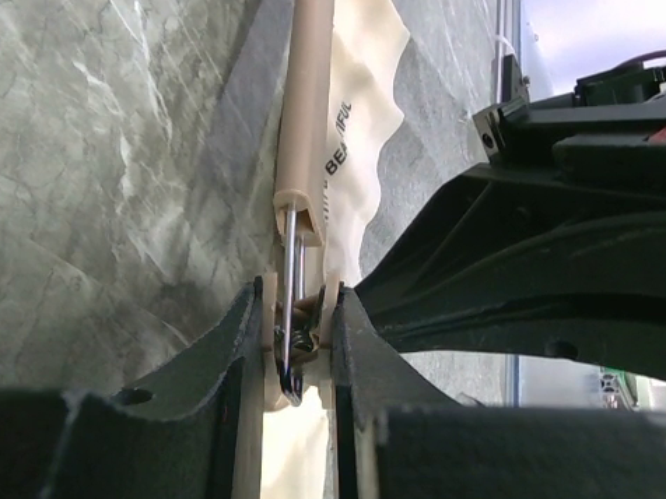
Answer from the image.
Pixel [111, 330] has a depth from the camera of fifteen centimetres.
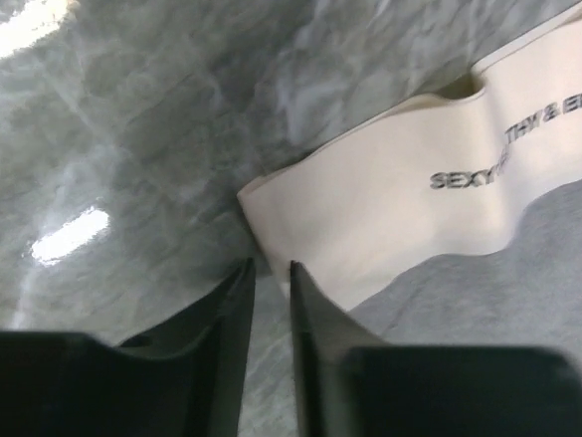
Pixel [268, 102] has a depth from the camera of twelve centimetres.
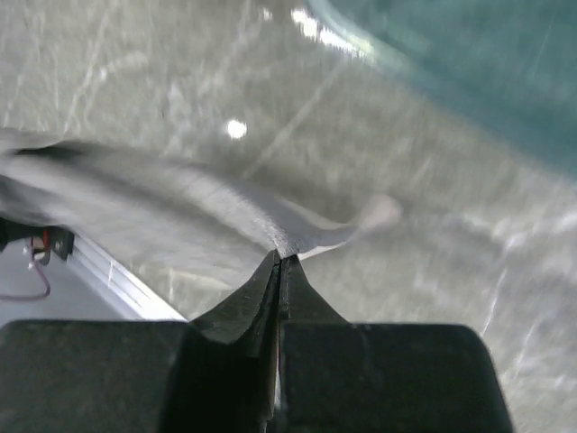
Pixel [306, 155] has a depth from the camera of thirty-seven centimetres.
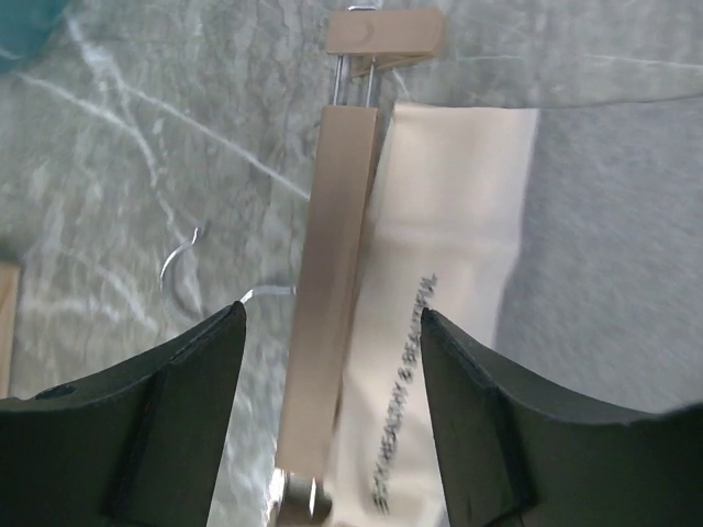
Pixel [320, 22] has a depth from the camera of twenty-three centimetres.
